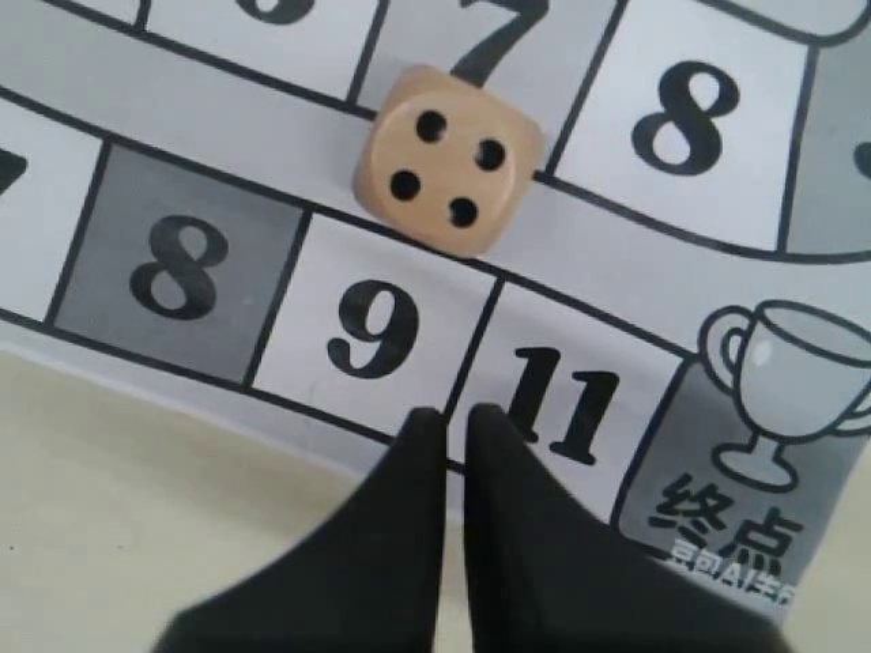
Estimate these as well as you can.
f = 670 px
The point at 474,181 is 3 centimeters above the table.
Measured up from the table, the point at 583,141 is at 0 centimeters.
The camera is 15 centimeters above the table.
